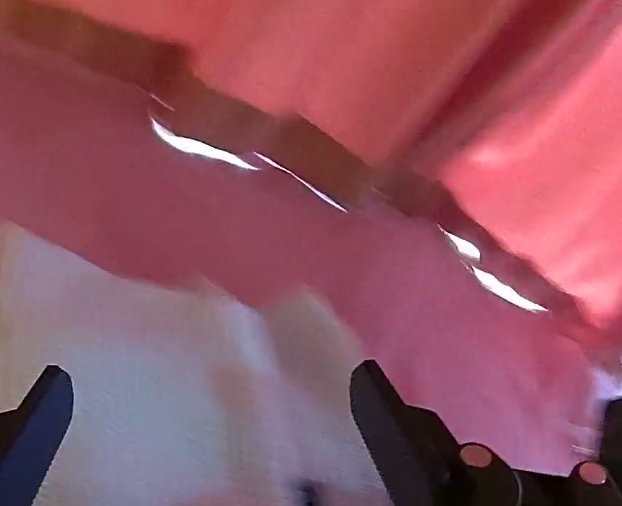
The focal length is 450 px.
Input: Can you estimate how far the small white garment @ (138,429) is from the point at (562,451) in inches?
Output: 24.1 inches
Input: Looking at this photo, would you say the small white garment @ (138,429) is nearer to the camera than the point at (51,150)? Yes or no?
Output: yes
Input: Which has more distance from the camera: the point at (157,281) or the point at (88,18)?
Output: the point at (88,18)
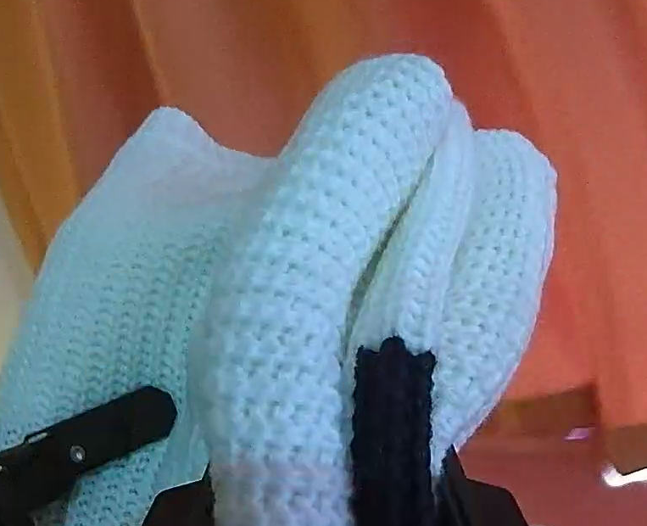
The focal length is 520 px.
Input: Can you estimate how far the point at (588,178) is from the point at (645,295) in inches?
Output: 4.7 inches
Input: Which has more distance from the camera: the point at (593,88) or the point at (387,234)?
Output: the point at (593,88)
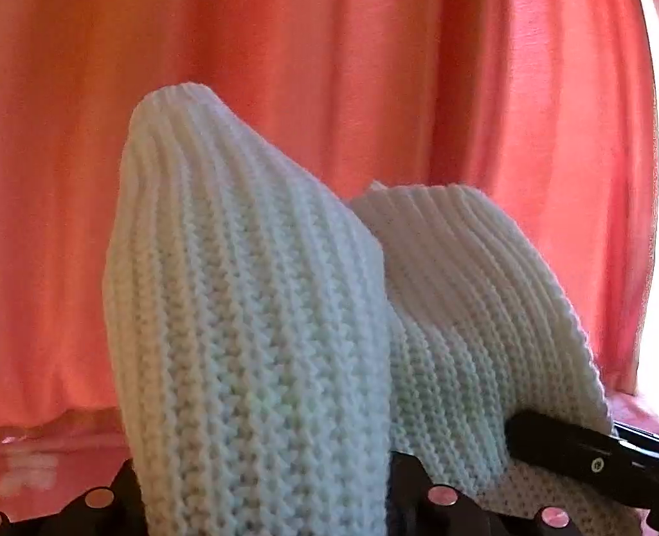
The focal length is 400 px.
Input: Can you estimate how far the thick white knit sweater @ (245,318) is from the point at (231,291) in inches?
Output: 0.3 inches
Input: Which has more distance from the camera: the orange-red curtain @ (13,157) or the thick white knit sweater @ (245,318)?
Output: the orange-red curtain
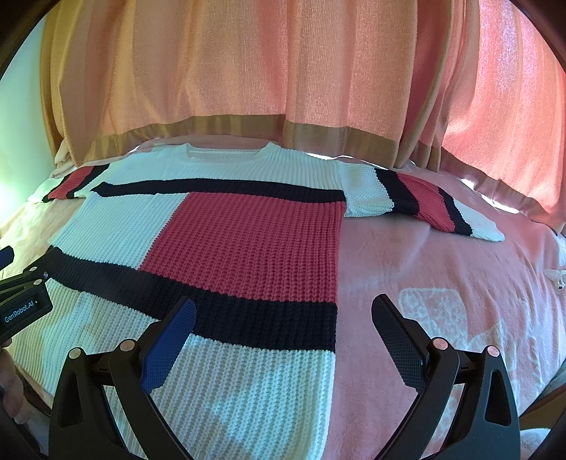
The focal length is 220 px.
Input: Can you estimate how far the pink blanket @ (442,282) is from the sweater @ (247,240) in inches?
Output: 9.3 inches
Input: Which has more distance from the camera: the point at (202,141) or the sweater @ (247,240)?
Output: the point at (202,141)
